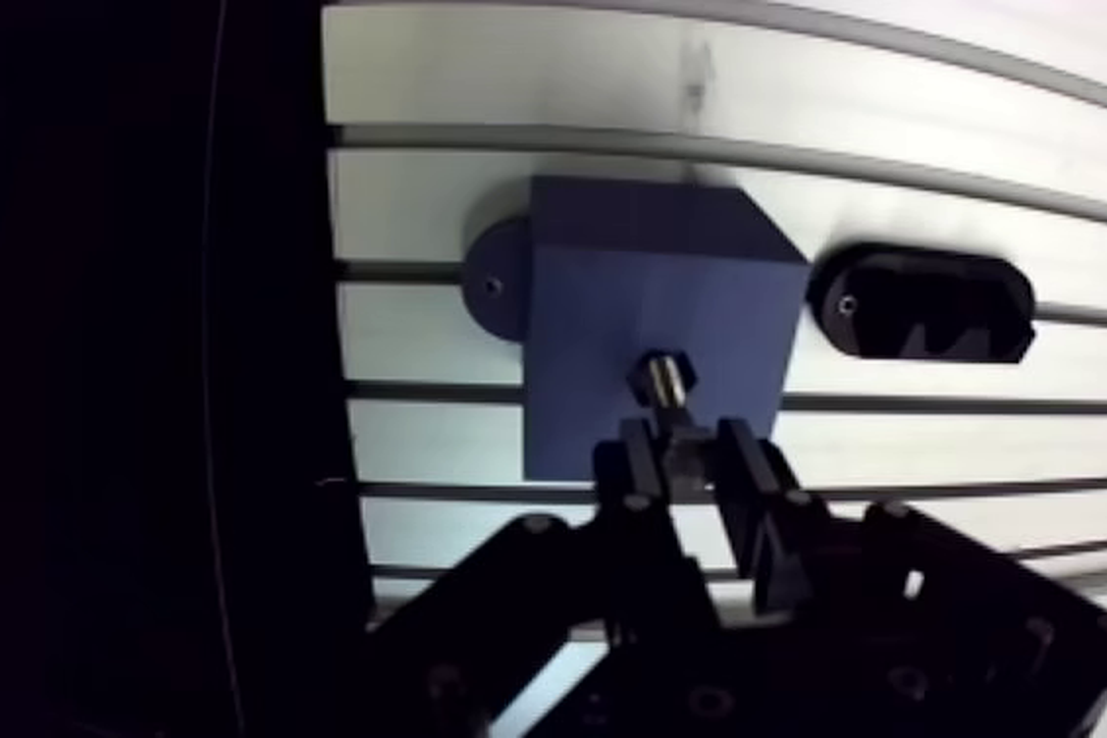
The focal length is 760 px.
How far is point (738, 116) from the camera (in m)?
0.239
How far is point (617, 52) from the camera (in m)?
0.228
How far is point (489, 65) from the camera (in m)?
0.229
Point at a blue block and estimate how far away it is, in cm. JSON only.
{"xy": [668, 265], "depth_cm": 19.2}
